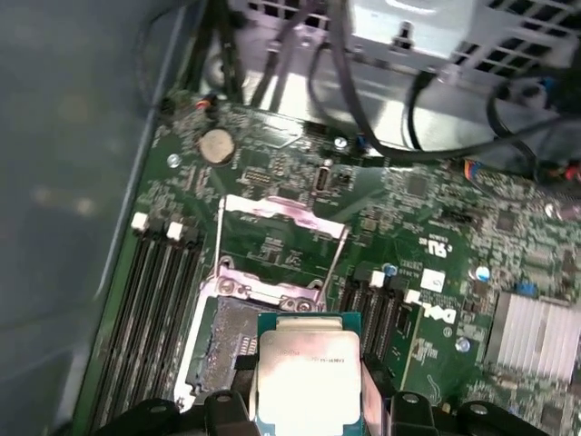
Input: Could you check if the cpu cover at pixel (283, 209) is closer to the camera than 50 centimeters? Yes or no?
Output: Yes
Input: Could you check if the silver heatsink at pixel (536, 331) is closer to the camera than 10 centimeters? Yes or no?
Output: No
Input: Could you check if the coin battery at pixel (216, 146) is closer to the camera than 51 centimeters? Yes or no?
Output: Yes
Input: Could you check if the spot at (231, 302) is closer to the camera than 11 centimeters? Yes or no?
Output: No
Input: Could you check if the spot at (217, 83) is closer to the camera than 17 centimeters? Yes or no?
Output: No
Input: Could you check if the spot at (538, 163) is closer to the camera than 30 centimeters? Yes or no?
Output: Yes
